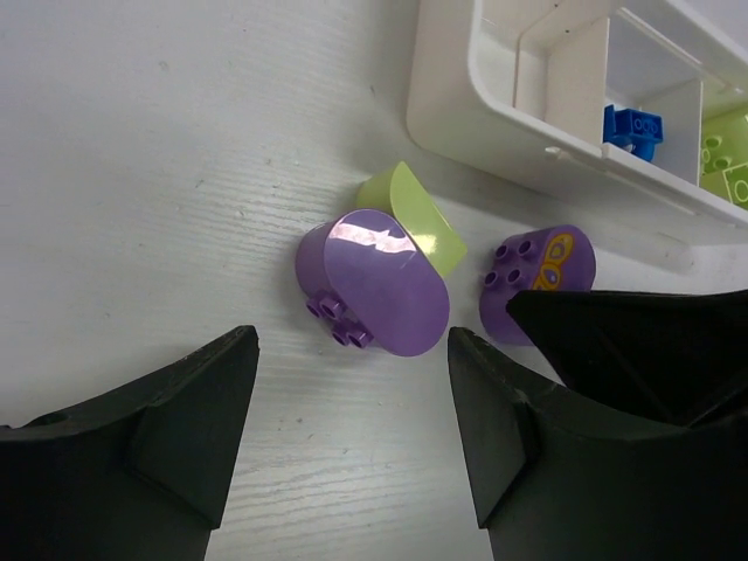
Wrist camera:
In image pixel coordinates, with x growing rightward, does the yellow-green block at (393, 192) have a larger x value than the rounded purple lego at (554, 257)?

No

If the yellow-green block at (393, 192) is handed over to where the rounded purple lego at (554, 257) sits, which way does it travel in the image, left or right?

Right

